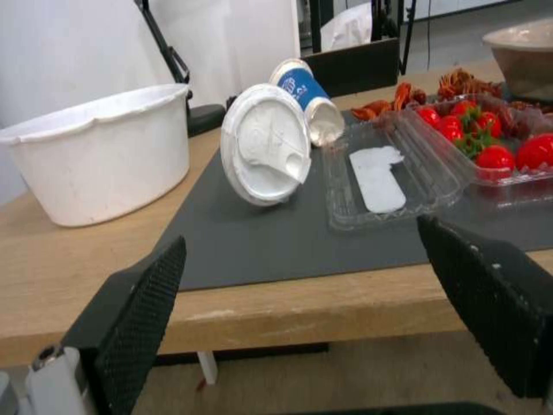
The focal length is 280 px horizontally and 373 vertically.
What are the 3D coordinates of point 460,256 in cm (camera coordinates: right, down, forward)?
(6.1, 1.1, 9.2)

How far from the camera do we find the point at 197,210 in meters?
0.32

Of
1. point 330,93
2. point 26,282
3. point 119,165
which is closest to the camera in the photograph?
point 26,282

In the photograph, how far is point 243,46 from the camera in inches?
28.18

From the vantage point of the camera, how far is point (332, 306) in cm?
17.9

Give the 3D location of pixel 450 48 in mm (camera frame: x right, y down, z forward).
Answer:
(1547, -1083, 2474)

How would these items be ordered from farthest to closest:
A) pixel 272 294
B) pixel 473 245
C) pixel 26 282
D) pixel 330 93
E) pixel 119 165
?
pixel 330 93 > pixel 119 165 > pixel 26 282 > pixel 272 294 > pixel 473 245

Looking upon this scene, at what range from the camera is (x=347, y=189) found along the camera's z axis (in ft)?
0.93

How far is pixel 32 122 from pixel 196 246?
0.32 m

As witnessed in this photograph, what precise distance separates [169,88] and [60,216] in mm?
210

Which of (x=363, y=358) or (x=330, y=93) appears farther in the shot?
(x=363, y=358)

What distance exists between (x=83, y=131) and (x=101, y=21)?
623 mm

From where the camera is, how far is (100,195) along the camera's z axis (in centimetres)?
32.3

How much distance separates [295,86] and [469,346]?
1052mm

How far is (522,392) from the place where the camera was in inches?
2.81

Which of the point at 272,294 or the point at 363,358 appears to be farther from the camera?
the point at 363,358

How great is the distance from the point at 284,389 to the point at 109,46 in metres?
1.00

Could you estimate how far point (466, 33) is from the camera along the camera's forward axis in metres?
2.43

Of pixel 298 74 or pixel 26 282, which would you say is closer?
pixel 26 282

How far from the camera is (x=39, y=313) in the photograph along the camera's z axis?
0.23 m

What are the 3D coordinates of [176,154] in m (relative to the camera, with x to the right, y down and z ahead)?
(-0.134, -0.057, 0.380)

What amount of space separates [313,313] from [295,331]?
0.02m

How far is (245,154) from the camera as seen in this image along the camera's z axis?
258 millimetres
